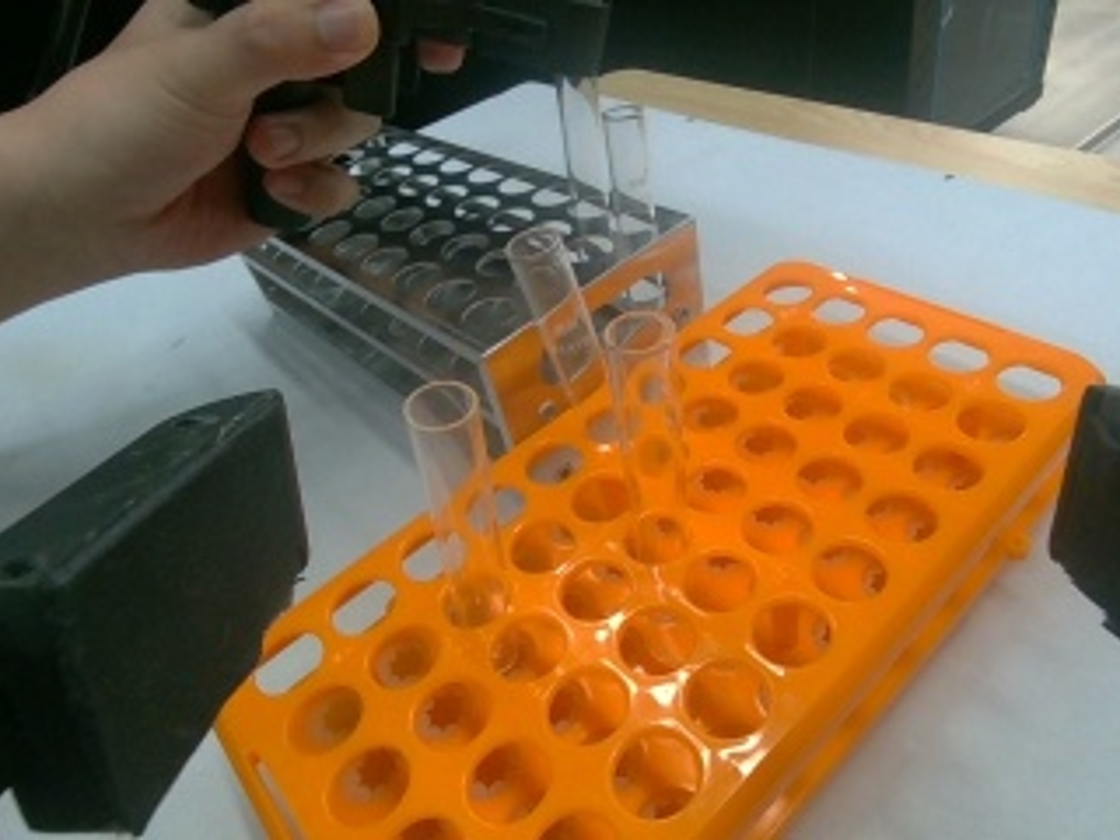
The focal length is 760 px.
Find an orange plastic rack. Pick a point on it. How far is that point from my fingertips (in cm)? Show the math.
Where the fingertips would meet: pixel (681, 478), depth ≈ 11.2 cm
Orange plastic rack: pixel (652, 708), depth ≈ 16.8 cm
Forward = object depth − fingertip depth = 16.8 − 11.2 = 5.6 cm
Right of the fingertips ≈ -0.2 cm
Down from the fingertips ≈ 5.5 cm
Straight-line distance = √(forward² + right² + down²) = √(5.6² + (-0.2)² + 5.5²) = 7.9 cm
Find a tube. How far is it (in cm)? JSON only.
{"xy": [446, 418], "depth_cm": 15.9}
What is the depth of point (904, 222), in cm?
39.2
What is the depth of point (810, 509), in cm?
20.2
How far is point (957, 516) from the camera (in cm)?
19.2
